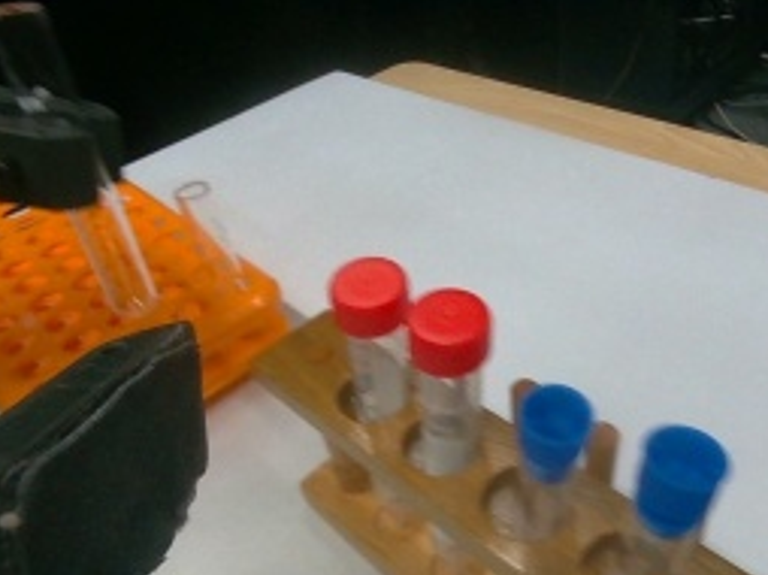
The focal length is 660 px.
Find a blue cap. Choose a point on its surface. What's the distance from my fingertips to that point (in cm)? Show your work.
Where the fingertips would meet: pixel (507, 349), depth ≈ 11.2 cm
Blue cap: pixel (684, 458), depth ≈ 12.9 cm
Ahead = object depth - fingertip depth = 12.9 - 11.2 = 1.7 cm
Right of the fingertips ≈ 3.6 cm
Down from the fingertips ≈ 2.3 cm
Straight-line distance = sqrt(ahead^2 + right^2 + down^2) = sqrt(1.7^2 + 3.6^2 + 2.3^2) = 4.6 cm
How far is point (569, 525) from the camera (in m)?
0.161
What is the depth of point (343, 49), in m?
1.455
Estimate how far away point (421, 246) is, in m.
0.411
